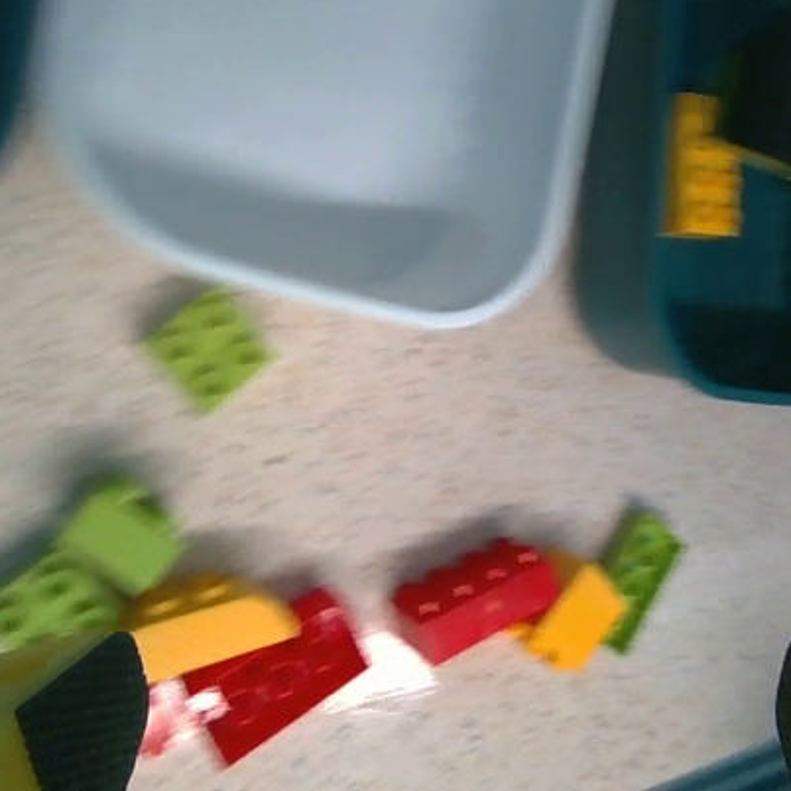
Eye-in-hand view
So how long's the red lego seen at (504,583), in centimetres? Round it. Say it as you would aloud. Seven centimetres
5 centimetres: is the red lego seen at (504,583) wider than that? No
How far away does the red lego seen at (504,583) sit from the point where this was shot, in centimetres? Round it. Say it as you would aloud. Thirty centimetres
Depth check: which is nearer the camera, the white tray or the yellow arch brick seen at (203,620)? The yellow arch brick
